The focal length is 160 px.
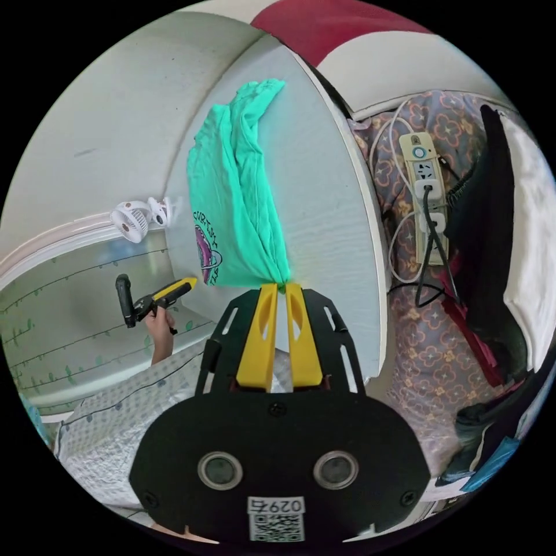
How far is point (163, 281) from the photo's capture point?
34.76 inches

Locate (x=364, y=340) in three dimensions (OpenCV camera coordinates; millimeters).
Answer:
(95, 64, 152)

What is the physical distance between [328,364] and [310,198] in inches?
6.31

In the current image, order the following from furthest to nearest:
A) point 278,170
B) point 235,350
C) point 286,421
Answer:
point 278,170
point 235,350
point 286,421

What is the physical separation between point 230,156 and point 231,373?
0.27 metres

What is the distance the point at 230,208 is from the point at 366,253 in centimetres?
19.7

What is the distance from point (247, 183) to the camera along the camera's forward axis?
19.9cm

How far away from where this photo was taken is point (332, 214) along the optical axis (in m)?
0.15

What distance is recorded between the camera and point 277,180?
184mm

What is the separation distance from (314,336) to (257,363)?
30 mm

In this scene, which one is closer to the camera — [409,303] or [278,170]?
[278,170]

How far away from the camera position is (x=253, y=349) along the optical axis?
7.1 centimetres

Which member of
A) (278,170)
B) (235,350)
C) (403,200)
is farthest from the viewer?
(403,200)

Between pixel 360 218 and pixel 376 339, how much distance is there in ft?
0.40

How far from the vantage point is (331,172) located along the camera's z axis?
0.445 feet

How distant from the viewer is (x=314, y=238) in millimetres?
171

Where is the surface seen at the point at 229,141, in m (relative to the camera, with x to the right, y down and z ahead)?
(-0.073, -0.218, 0.192)

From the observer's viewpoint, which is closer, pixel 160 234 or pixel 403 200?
pixel 403 200

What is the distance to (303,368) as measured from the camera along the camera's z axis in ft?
0.20

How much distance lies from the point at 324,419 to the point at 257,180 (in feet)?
0.77

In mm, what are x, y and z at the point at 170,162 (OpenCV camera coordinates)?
(-433, -483, 470)

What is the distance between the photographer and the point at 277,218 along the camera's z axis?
0.650 ft

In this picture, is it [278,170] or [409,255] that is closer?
[278,170]
